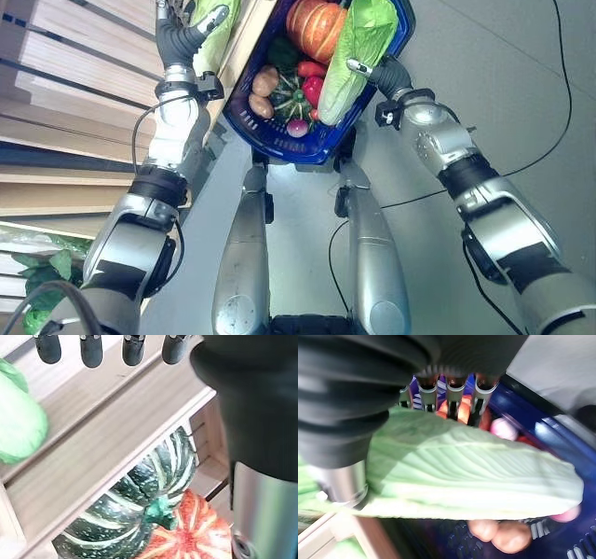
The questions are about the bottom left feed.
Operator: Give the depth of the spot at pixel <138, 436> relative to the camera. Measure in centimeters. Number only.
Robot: 24.0
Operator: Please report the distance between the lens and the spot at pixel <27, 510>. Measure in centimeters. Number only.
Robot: 22.6
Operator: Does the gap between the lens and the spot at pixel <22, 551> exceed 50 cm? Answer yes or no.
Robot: no
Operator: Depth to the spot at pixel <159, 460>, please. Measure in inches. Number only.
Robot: 11.0
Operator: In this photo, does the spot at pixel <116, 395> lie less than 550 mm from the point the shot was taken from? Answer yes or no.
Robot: yes
